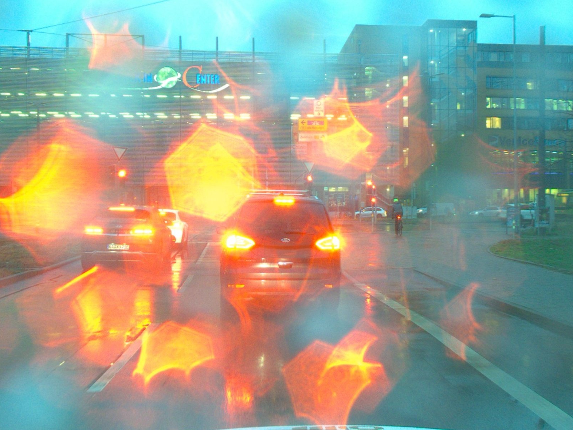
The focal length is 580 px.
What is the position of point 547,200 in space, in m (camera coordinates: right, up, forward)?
(13.77, 0.74, 30.08)

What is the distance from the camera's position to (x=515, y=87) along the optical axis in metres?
27.6

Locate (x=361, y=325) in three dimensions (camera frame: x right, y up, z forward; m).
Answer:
(1.04, -1.45, 7.96)

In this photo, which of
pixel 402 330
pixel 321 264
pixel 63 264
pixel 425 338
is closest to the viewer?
pixel 425 338

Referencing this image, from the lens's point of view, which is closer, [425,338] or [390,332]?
[425,338]

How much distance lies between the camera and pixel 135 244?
14.1 metres

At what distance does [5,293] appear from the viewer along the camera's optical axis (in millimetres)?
10588

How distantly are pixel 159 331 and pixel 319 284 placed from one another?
2.25 meters

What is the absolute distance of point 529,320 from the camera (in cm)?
826

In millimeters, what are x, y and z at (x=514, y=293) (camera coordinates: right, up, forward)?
(3996, -1309, 10012)

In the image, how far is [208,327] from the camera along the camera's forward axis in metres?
7.84

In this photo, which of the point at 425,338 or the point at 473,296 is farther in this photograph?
the point at 473,296

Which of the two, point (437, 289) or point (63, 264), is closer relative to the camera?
point (437, 289)

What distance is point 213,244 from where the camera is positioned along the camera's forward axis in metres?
8.07

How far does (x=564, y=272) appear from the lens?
12078 mm

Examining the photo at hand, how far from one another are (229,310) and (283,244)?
1167mm

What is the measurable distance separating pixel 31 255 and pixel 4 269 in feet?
14.3

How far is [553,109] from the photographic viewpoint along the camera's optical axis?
1997cm

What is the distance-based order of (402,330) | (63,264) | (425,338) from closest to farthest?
(425,338)
(402,330)
(63,264)

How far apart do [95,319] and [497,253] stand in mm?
10924

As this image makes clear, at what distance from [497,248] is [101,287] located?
39.0ft

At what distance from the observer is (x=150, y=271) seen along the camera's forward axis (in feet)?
46.5

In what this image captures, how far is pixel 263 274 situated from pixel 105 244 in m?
7.16
